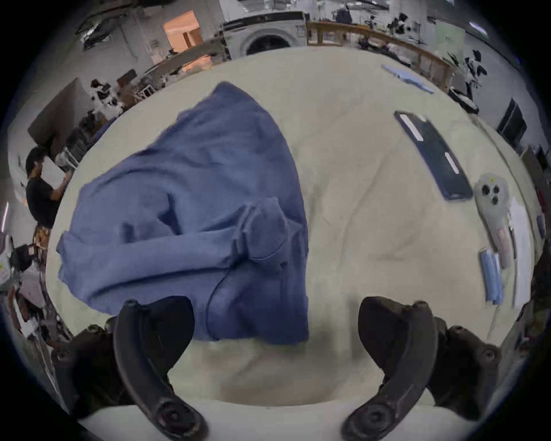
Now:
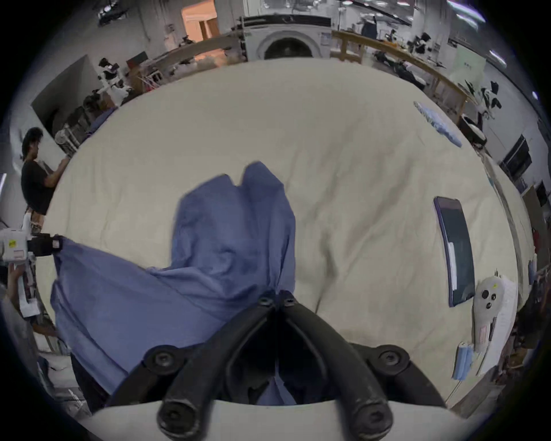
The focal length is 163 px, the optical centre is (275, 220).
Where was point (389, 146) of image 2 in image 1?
[344, 87]
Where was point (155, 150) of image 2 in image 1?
[150, 131]
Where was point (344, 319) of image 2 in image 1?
[306, 203]
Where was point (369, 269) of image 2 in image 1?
[326, 159]
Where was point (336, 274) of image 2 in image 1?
[291, 165]
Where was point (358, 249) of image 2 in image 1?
[311, 146]
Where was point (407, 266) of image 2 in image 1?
[370, 158]
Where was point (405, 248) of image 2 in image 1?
[364, 145]
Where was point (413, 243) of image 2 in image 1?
[373, 142]
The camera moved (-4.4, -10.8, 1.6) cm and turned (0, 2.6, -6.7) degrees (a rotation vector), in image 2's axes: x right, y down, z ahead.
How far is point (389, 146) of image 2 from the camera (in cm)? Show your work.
Match in image 1: (344, 87)
Lens distortion: too large to triangulate
Depth by eye ≈ 21.2 cm
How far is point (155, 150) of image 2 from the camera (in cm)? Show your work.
Match in image 1: (150, 131)
Lens distortion: too large to triangulate
Depth by eye ≈ 24.6 cm
